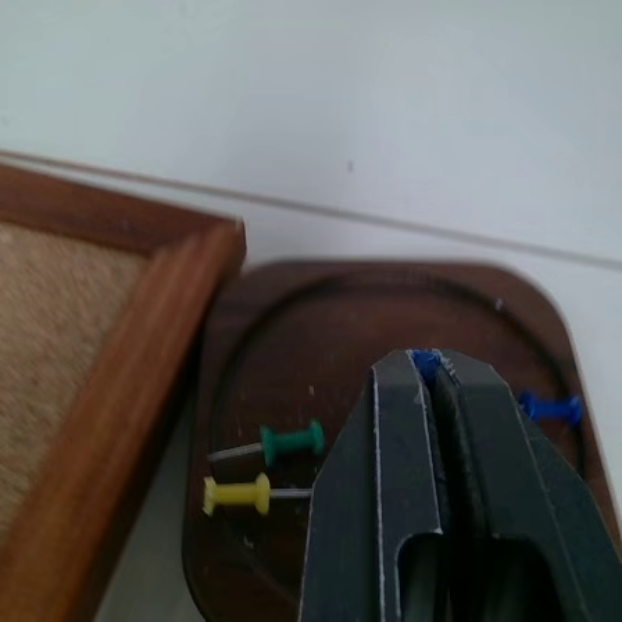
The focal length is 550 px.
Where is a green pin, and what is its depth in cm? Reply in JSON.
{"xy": [289, 440], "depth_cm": 11.8}
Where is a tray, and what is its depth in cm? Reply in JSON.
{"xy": [313, 320], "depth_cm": 13.5}
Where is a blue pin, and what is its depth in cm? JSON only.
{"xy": [551, 406], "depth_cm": 12.5}
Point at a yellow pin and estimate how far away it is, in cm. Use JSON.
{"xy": [235, 492], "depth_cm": 11.0}
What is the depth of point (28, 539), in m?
0.103
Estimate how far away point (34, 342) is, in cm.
12.6
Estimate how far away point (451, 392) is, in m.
0.073
